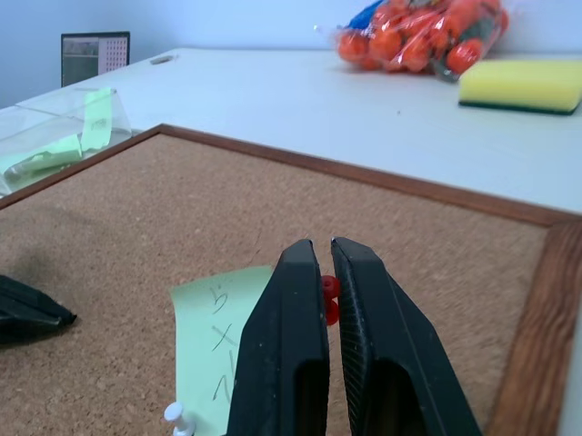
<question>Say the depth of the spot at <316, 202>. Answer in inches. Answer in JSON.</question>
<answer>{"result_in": 9.3}</answer>
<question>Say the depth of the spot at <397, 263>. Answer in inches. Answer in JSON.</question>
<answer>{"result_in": 7.1}</answer>
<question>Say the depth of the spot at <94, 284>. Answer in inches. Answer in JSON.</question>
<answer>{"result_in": 7.8}</answer>
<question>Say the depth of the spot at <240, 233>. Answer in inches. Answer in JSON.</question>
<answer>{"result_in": 8.6}</answer>
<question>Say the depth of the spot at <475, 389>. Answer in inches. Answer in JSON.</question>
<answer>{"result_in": 5.0}</answer>
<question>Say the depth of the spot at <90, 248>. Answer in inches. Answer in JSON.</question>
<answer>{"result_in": 9.0}</answer>
